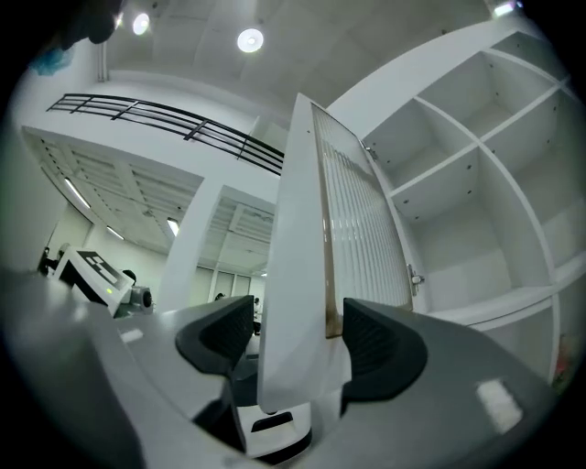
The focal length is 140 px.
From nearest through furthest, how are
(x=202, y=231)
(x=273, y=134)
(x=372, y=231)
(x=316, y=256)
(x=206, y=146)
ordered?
(x=316, y=256), (x=372, y=231), (x=202, y=231), (x=206, y=146), (x=273, y=134)

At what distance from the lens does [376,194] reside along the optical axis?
26.8 centimetres

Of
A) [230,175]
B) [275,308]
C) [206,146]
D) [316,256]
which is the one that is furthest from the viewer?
[206,146]

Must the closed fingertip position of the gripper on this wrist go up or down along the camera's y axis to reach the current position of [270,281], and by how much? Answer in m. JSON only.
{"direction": "up", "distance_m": 0.020}

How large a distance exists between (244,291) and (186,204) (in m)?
5.339

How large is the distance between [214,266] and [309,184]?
6.172 metres

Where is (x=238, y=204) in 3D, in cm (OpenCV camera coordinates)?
(-72.5, -33.1, 167.7)

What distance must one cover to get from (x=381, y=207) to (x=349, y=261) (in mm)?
195

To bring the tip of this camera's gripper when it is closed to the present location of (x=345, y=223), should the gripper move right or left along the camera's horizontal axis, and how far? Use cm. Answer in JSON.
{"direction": "right", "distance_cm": 5.9}

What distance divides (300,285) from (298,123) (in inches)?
7.97

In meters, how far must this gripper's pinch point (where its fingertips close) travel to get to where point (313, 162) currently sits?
0.138

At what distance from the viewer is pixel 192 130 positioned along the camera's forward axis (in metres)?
1.442

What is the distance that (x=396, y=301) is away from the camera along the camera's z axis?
0.458 ft

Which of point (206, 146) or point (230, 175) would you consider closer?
point (230, 175)

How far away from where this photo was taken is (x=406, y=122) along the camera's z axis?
0.355m

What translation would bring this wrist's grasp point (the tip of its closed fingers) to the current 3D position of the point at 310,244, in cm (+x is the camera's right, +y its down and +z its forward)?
(2.0, -4.2, 0.3)

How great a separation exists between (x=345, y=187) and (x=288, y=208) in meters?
0.126

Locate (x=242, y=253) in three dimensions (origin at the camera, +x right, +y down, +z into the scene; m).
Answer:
(-1.548, 0.664, 3.856)

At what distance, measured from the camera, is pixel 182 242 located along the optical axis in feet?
3.014

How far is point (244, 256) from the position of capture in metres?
4.112

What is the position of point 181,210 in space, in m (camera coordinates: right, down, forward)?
(-2.042, -0.367, 2.065)

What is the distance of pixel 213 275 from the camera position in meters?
5.359

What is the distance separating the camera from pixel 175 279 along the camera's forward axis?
807 mm

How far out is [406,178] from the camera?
0.495m

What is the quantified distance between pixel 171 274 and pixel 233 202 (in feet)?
4.049

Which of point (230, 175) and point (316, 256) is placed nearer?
point (316, 256)

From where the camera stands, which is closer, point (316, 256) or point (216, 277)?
point (316, 256)
